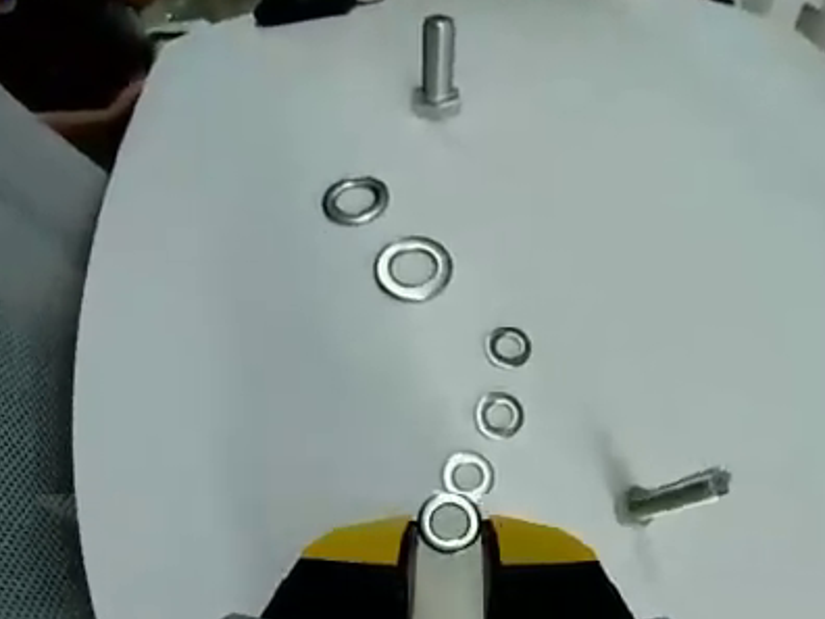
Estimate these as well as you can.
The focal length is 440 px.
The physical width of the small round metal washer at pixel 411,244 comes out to 36 mm.
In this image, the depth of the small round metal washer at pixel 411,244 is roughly 216 mm.
